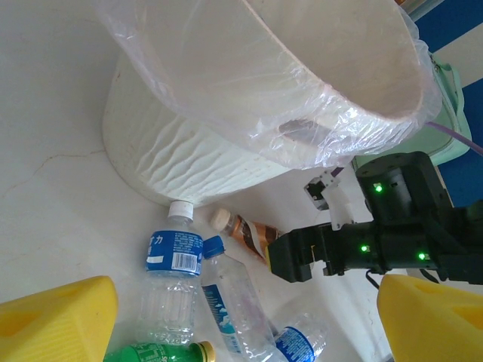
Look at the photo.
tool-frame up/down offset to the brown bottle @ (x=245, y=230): down by 0.19 m
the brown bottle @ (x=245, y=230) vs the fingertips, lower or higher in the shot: higher
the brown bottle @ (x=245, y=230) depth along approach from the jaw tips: 0.30 m
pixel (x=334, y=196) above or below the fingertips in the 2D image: above
